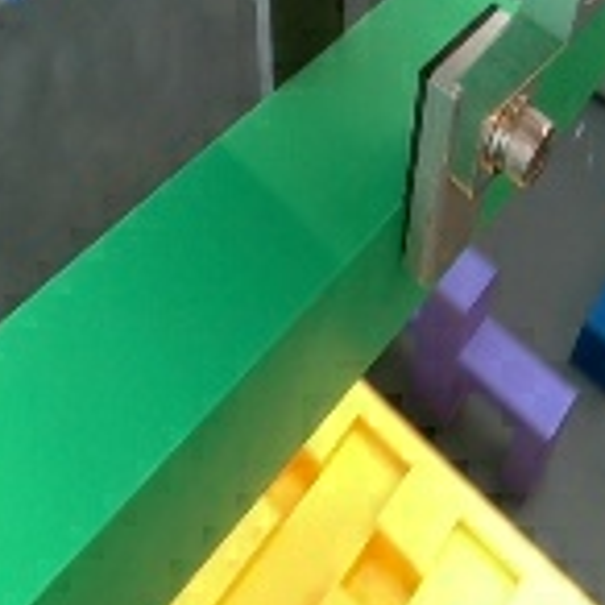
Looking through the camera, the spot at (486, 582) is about 34.3 cm away.
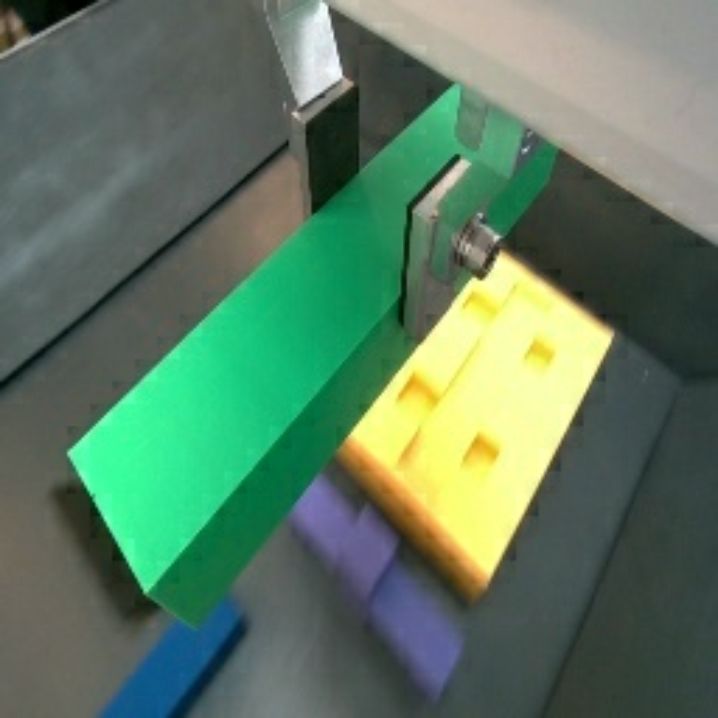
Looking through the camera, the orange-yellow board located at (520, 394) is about 39.7 cm away.
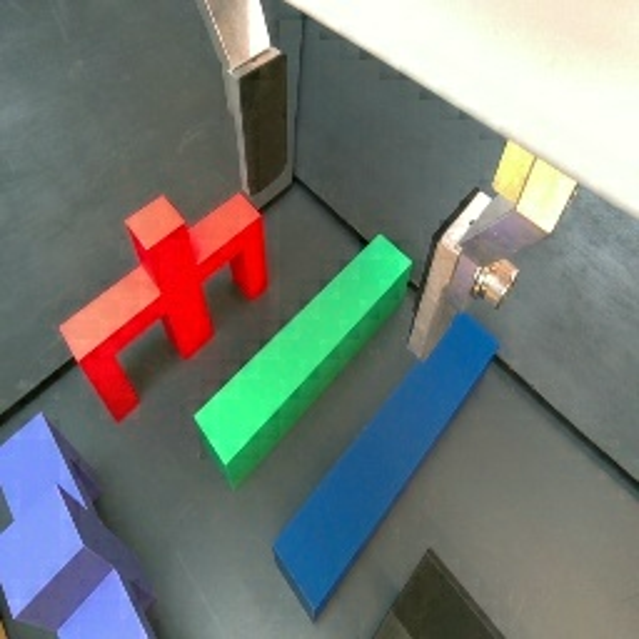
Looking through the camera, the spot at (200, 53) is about 37.3 cm away.
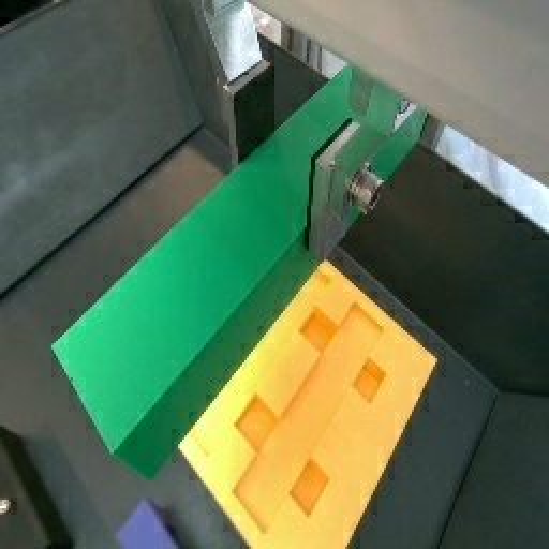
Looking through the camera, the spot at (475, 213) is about 32.4 cm away.
